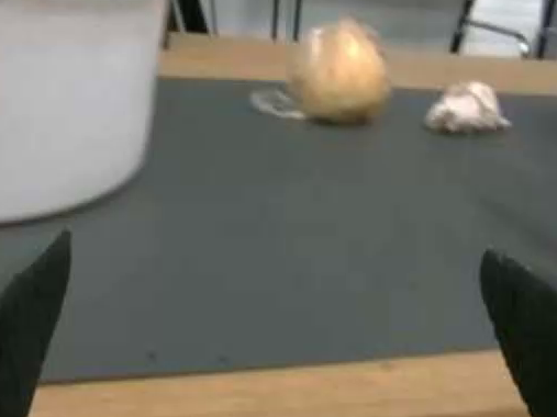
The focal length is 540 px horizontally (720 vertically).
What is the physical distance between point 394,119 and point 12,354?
1.535 ft

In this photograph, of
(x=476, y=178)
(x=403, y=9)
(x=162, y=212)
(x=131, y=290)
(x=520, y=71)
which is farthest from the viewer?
(x=403, y=9)

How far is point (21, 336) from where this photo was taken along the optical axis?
0.10m

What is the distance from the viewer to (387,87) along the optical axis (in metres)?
0.49

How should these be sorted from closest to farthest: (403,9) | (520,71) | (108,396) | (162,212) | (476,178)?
(108,396)
(162,212)
(476,178)
(520,71)
(403,9)

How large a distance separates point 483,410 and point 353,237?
0.11 m

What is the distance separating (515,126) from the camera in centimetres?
56.4

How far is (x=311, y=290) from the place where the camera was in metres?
0.27

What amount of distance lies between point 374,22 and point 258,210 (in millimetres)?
3008

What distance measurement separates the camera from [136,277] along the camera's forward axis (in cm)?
25.6

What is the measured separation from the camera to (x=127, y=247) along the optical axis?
276 mm

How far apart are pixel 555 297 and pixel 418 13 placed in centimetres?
336.1

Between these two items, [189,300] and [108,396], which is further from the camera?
[189,300]

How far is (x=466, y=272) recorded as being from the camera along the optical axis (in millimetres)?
305

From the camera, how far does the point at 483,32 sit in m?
2.43

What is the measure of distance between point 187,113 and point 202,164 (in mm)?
94

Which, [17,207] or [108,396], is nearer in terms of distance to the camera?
[108,396]

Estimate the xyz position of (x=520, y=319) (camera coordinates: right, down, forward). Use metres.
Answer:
(0.049, 0.017, 0.113)

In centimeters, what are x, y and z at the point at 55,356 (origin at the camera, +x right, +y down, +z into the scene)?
(-9.0, 4.4, 20.5)

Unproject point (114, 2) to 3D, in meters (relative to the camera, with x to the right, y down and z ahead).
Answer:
(-0.082, -0.077, 0.269)

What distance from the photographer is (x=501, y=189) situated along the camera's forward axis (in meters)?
0.41

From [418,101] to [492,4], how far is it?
2.18m

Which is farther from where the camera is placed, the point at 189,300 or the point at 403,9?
the point at 403,9
